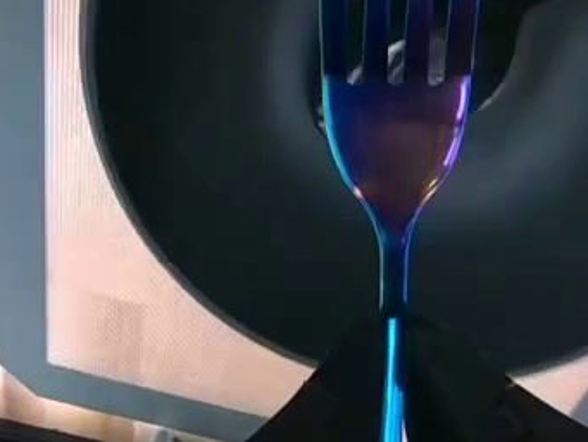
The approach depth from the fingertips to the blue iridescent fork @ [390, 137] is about 0.006m.
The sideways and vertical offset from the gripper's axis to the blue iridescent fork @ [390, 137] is 0.002m to the left and 0.039m up.
